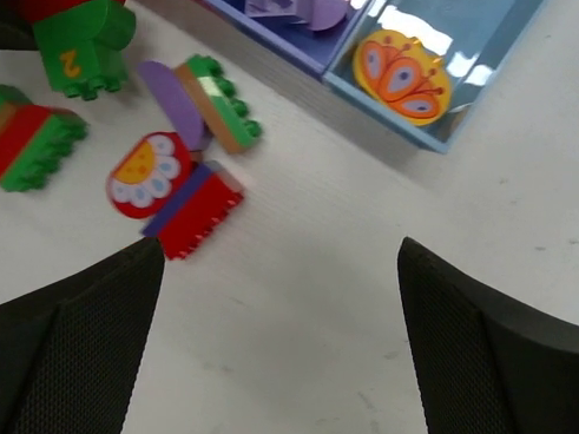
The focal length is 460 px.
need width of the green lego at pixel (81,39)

0.053 meters.

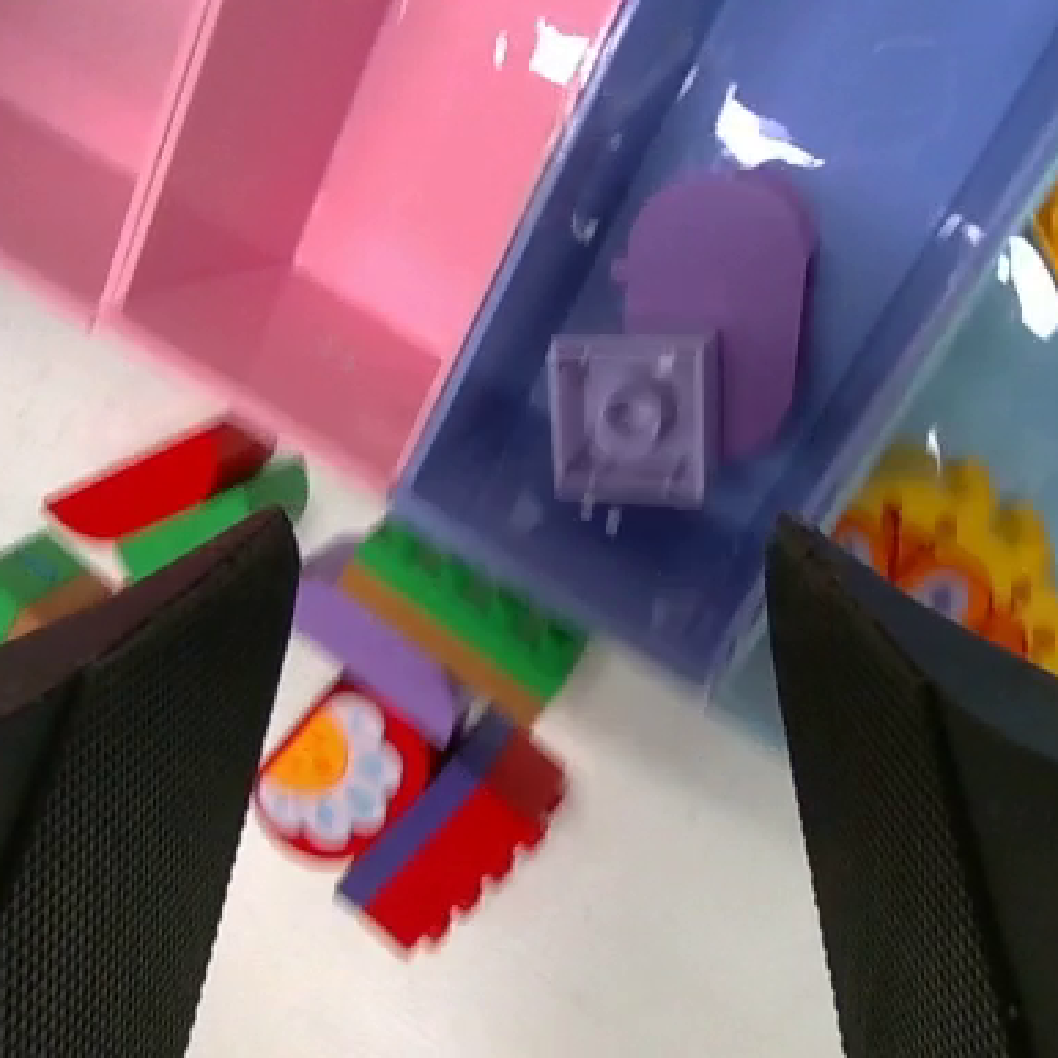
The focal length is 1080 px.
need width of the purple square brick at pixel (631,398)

0.035 meters.

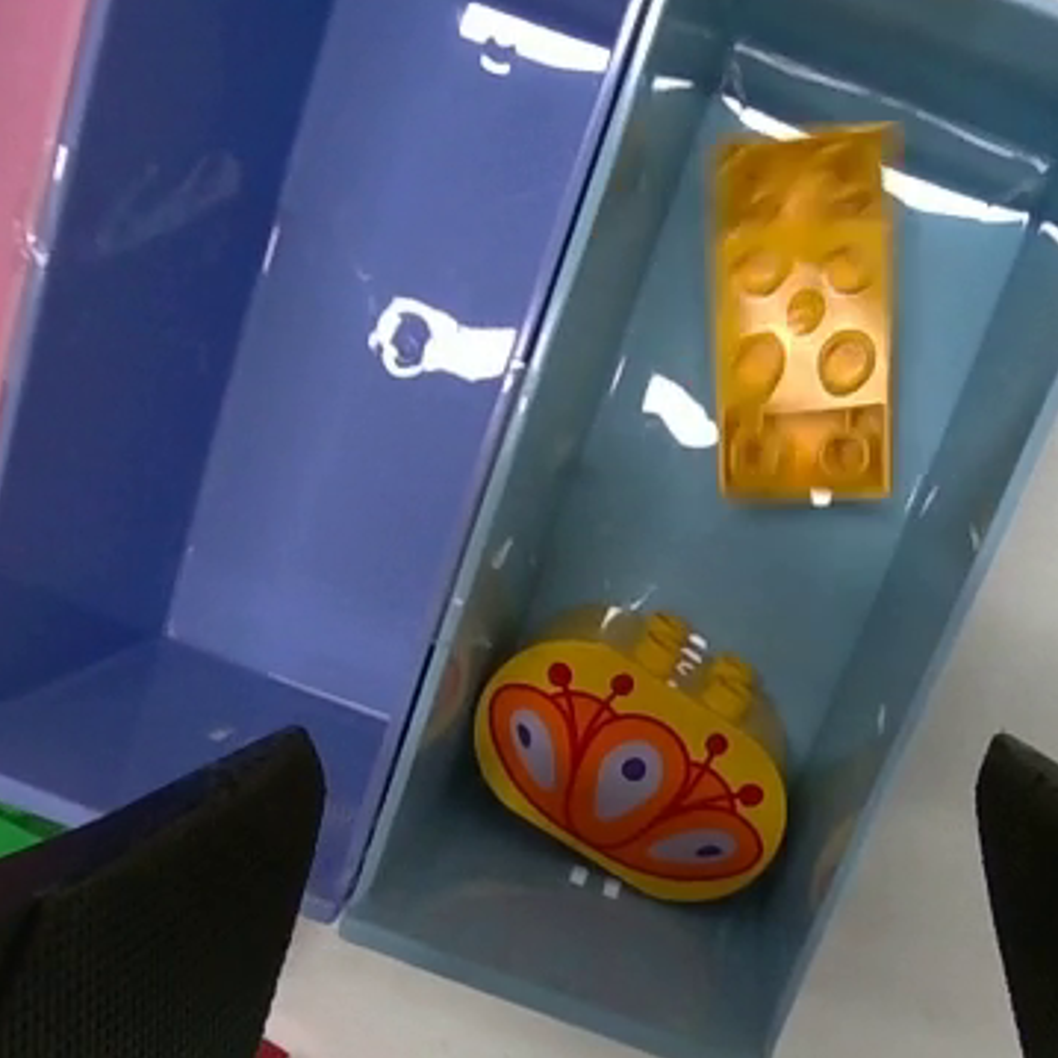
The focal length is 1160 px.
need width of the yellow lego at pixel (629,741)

0.061 meters.

